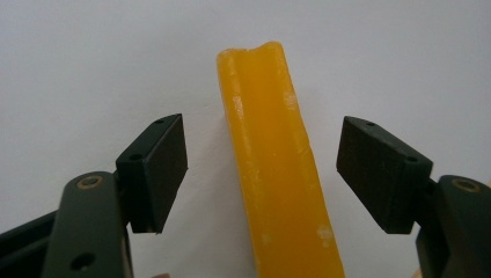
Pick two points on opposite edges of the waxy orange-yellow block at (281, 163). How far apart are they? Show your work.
True size ≈ 2.9 cm
Endpoints: (238, 172), (313, 157)
Apparent size = √((313 − 238)² + (172 − 157)²) = 76 px
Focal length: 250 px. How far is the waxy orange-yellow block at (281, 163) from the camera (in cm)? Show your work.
Distance from the camera = focal length × true size / apparent size = 250 × 2.9 / 76 = 9.5 cm
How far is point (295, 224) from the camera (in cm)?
8.9
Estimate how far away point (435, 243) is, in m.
0.065
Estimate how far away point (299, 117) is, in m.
0.098
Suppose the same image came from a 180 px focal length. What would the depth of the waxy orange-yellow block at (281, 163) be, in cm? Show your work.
Distance from the camera = focal length × true size / apparent size = 180 × 2.9 / 76 = 6.9 cm
